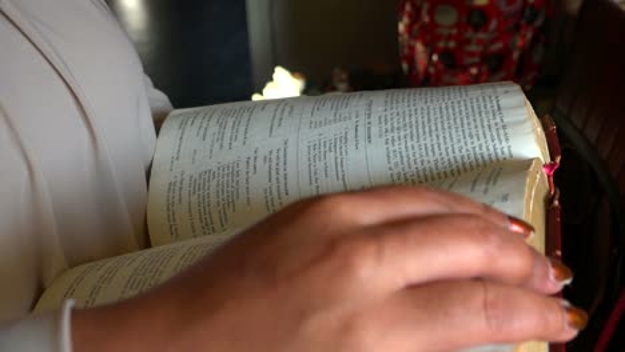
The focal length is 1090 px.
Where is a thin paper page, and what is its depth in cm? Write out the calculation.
Pixel: (325, 150)
Opposite edges: (151, 182), (530, 118)
Apparent span = √((530 - 151)² + (182 - 118)²) = 384 px
Actual span ≈ 19.0 cm
Depth = focal length · actual span / apparent span = 1090 · 19.0 / 384 = 53.9 cm
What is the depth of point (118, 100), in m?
0.55
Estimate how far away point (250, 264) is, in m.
0.37
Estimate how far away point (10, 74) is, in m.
0.51
